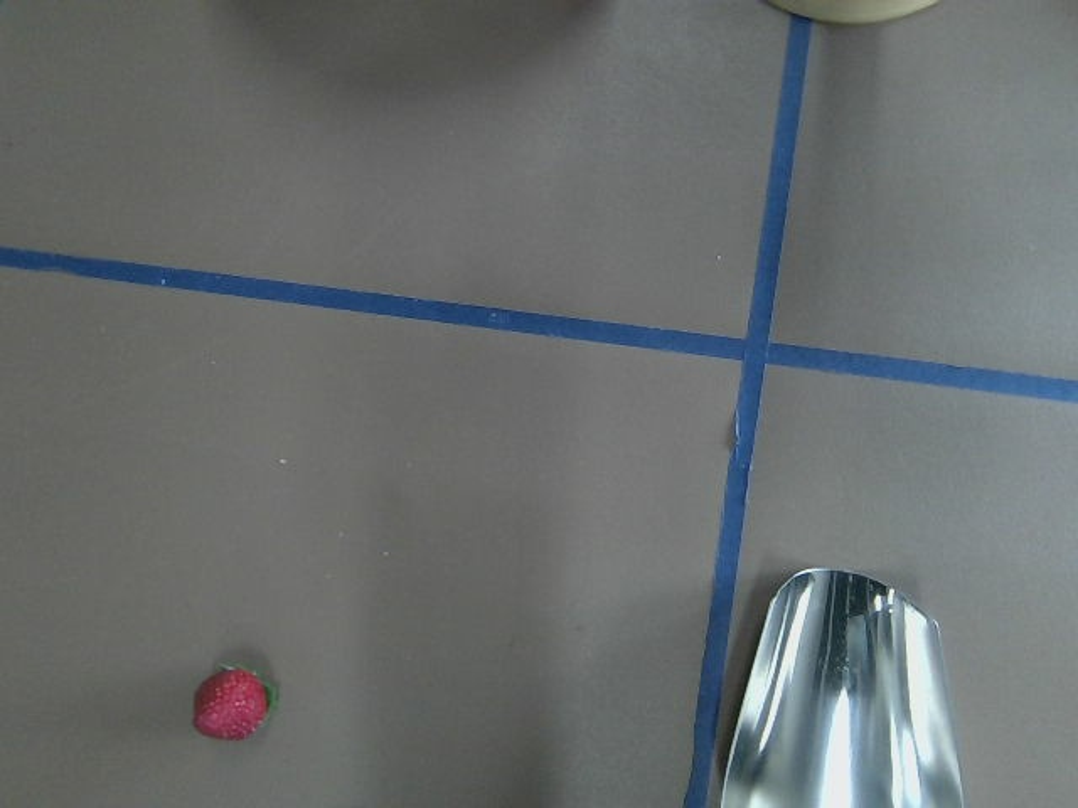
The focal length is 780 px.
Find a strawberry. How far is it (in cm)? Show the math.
Pixel: (231, 701)
Edges: (200, 683), (263, 723)
Span in the image = sqrt((263 - 200)^2 + (723 - 683)^2) = 75 px
Real span ≈ 3.3 cm
Distance from the camera = focal length * real span / span in the image = 780 * 3.3 / 75 = 34.3 cm
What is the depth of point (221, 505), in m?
0.38
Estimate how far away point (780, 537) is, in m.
0.35
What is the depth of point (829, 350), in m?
0.35
